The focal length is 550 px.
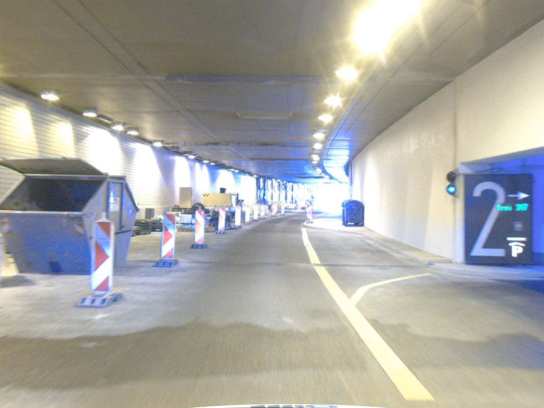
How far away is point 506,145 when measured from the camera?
35.4ft

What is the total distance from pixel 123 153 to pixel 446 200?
51.5 feet

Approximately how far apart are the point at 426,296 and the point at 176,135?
19.5 m

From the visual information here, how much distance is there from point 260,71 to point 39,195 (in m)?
5.73

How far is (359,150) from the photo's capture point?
3277 centimetres

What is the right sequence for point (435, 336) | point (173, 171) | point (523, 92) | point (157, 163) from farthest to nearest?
point (173, 171) > point (157, 163) > point (523, 92) > point (435, 336)

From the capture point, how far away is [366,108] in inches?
710

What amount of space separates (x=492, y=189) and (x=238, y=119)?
34.0 feet

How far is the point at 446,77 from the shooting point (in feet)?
43.8

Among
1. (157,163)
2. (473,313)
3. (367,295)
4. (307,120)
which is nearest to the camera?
(473,313)

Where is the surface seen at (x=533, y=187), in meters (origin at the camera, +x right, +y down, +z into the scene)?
(6.13, -0.38, 12.92)

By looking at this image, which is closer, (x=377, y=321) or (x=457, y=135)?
(x=377, y=321)

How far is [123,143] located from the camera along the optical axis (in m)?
25.0

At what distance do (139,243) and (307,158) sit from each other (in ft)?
72.3

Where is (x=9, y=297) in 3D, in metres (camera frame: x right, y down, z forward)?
(-4.05, 1.38, 8.43)

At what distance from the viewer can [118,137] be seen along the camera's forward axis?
2438cm

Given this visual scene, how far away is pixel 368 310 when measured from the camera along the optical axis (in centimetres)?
815

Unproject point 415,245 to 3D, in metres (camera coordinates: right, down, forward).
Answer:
(4.71, 1.31, 18.04)

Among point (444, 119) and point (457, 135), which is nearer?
point (457, 135)

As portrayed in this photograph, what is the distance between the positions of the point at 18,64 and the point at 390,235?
15.2 metres

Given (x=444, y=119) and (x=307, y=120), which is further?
(x=307, y=120)

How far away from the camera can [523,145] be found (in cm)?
1004

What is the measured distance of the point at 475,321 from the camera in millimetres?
7312
